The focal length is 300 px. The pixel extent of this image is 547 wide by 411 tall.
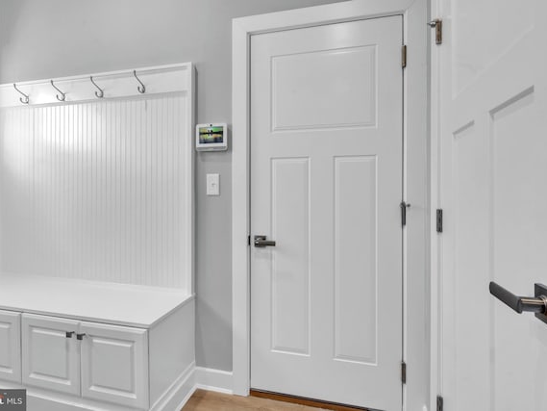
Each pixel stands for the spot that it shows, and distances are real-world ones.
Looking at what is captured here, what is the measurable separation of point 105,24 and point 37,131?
90 cm

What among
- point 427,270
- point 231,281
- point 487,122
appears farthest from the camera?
point 231,281

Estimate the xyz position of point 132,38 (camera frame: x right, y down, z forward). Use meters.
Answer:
(-0.93, -1.09, 1.97)

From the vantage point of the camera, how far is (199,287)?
6.13 ft

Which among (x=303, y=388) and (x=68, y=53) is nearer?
(x=303, y=388)

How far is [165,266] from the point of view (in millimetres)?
1897

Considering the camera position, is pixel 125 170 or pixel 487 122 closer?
pixel 487 122

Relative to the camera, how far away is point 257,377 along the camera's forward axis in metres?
1.78

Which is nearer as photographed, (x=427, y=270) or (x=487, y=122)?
(x=487, y=122)

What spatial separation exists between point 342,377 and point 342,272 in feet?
1.88

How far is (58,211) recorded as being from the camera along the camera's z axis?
6.85 feet

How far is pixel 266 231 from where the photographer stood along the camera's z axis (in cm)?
178

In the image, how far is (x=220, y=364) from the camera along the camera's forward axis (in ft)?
6.00

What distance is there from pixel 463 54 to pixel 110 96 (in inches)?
77.2

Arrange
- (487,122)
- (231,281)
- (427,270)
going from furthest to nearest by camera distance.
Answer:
(231,281)
(427,270)
(487,122)

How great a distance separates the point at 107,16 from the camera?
201 cm

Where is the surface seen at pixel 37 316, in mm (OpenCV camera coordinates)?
(-1243, 584, 1571)

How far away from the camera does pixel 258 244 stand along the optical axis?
69.6 inches

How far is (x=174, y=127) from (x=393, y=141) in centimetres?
129

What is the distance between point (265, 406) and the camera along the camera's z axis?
1.67m

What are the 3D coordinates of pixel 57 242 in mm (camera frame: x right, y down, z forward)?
(-1518, 257, 2091)

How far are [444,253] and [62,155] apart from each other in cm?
239

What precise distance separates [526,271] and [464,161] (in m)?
0.48
